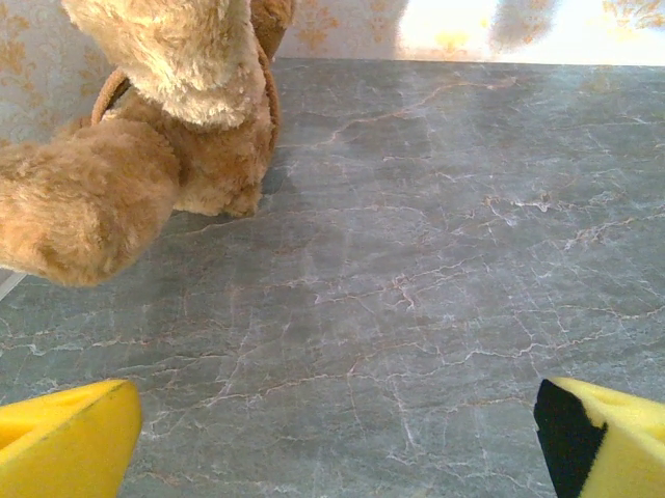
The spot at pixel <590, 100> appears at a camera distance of three hundred thirty-four millimetres.
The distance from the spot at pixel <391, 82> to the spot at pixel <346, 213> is one hundred ninety-two millimetres.
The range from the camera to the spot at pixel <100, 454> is eighty-three millimetres.
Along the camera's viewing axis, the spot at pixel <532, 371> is one hundred seventy-seven millimetres out.
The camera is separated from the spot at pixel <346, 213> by two hundred sixty-two millimetres.
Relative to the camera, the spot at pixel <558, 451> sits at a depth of eighty-four millimetres.
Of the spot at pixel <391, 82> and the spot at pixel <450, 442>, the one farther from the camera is the spot at pixel <391, 82>.
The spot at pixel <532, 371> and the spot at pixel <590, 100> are two hundred sixty-nine millimetres apart.
